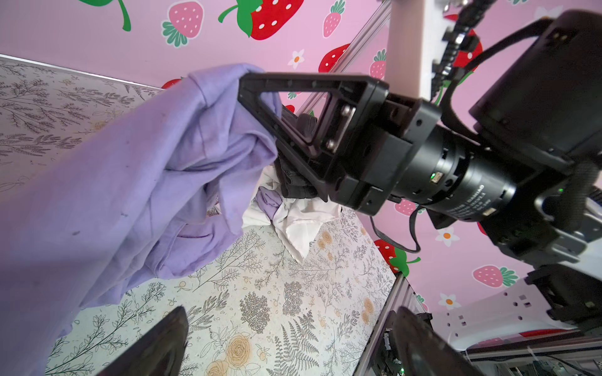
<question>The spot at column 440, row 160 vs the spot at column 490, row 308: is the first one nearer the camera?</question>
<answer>yes</answer>
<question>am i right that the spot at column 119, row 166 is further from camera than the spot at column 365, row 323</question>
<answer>no</answer>
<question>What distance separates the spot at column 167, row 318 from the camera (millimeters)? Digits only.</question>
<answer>83</answer>
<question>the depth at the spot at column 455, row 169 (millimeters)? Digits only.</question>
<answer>125</answer>
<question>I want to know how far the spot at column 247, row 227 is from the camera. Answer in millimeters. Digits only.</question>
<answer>445</answer>
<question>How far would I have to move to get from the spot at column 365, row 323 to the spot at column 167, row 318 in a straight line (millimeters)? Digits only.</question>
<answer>561</answer>
